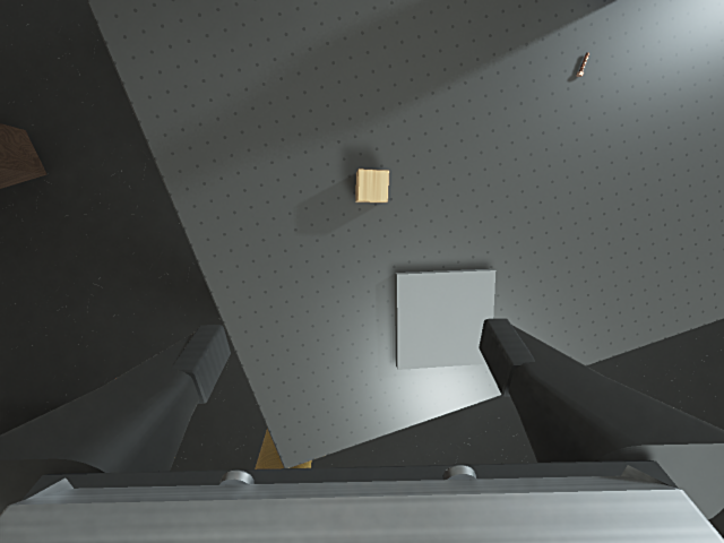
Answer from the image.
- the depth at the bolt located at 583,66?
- around 11.1 inches
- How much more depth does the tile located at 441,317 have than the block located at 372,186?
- around 1.7 inches
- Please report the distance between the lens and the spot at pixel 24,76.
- around 35.5 inches
